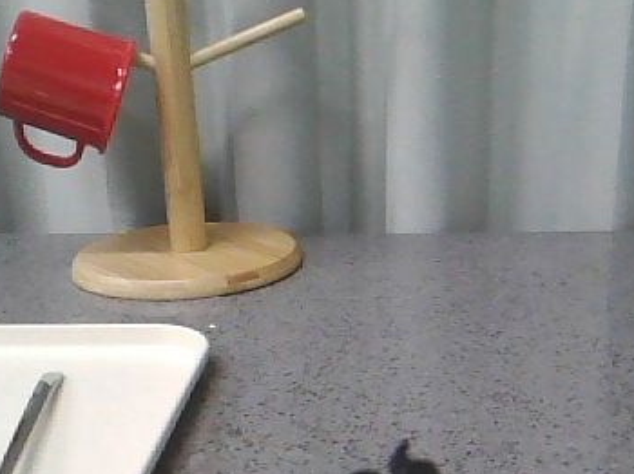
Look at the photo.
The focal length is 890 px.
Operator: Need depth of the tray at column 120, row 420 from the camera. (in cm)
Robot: 39.2 centimetres
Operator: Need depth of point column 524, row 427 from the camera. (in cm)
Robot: 37.3 centimetres
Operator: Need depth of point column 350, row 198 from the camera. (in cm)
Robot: 69.2 centimetres
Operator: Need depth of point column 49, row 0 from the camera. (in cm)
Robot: 66.2 centimetres
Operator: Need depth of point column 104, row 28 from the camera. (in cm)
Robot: 66.0 centimetres
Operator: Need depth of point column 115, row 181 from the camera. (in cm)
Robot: 70.0 centimetres
